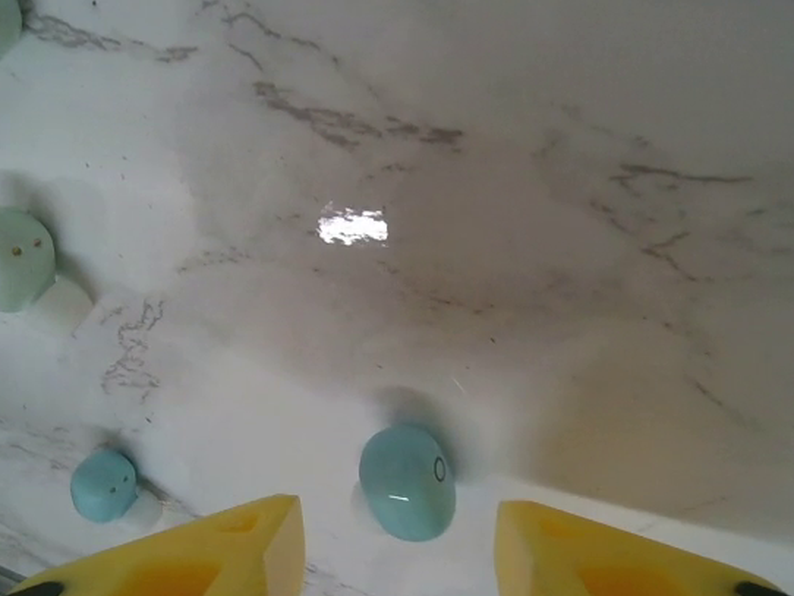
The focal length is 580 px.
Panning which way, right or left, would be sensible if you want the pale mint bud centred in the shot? Left
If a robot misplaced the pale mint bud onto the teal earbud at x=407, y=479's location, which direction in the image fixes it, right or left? Left
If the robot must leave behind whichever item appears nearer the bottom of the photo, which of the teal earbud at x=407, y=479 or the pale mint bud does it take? The pale mint bud
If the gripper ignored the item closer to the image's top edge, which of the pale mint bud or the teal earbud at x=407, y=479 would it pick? The teal earbud
